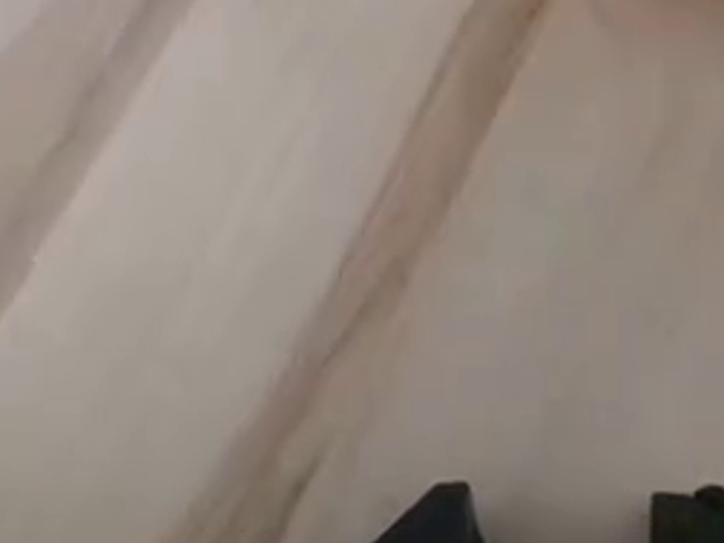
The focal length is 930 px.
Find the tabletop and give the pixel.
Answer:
(116,280)

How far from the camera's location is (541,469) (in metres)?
0.078

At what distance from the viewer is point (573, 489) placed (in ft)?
0.255

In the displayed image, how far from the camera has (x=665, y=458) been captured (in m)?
0.077

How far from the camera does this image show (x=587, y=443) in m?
0.078
